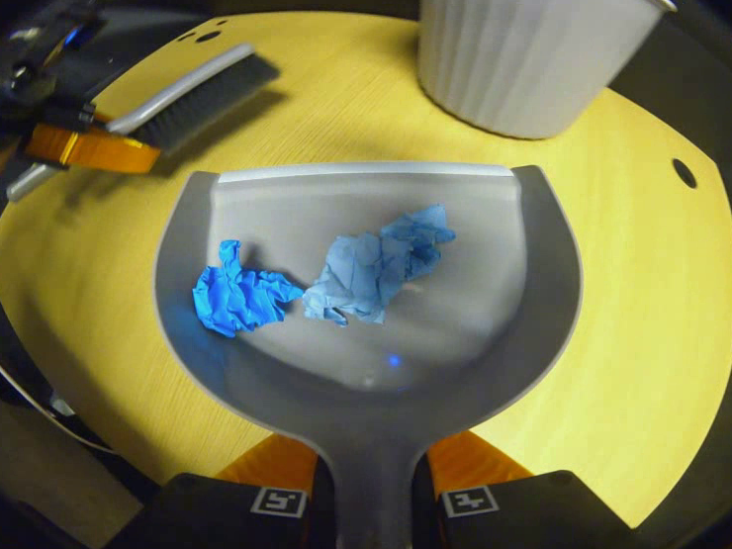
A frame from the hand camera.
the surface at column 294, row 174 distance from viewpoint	16.5cm
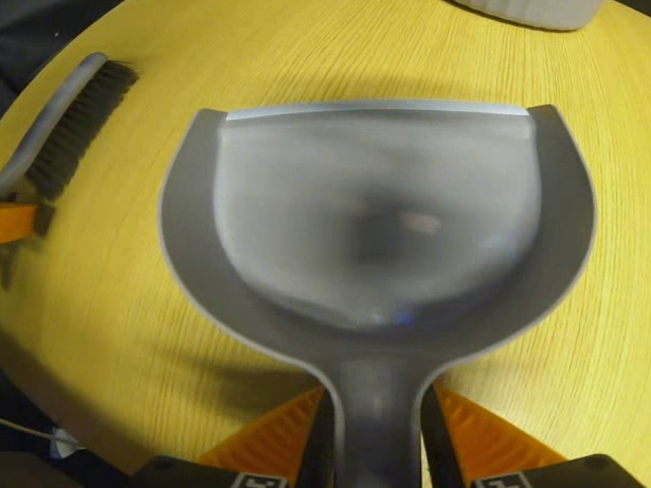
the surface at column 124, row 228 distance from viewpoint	19.4cm
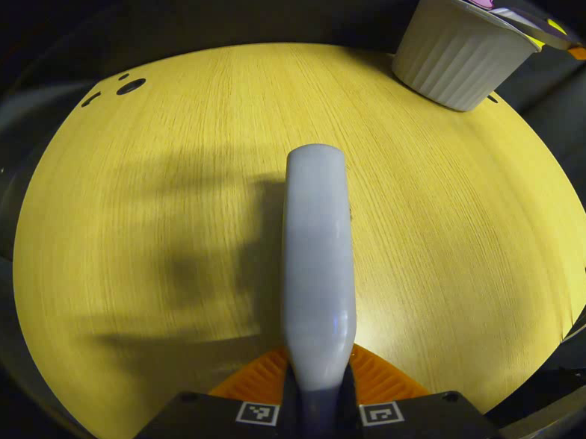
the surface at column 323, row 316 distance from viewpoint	9.2cm
